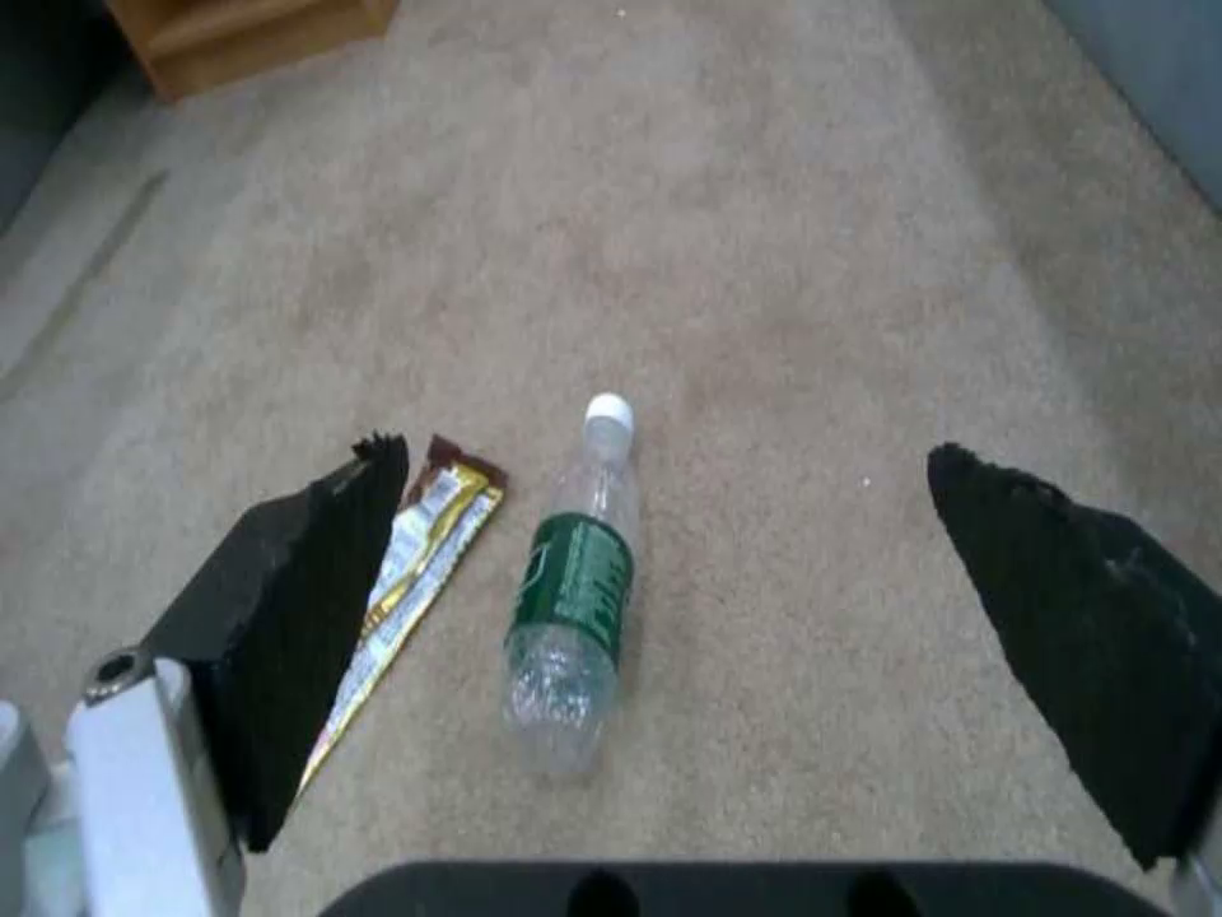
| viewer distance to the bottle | 292 millimetres |
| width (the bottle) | 54 millimetres |
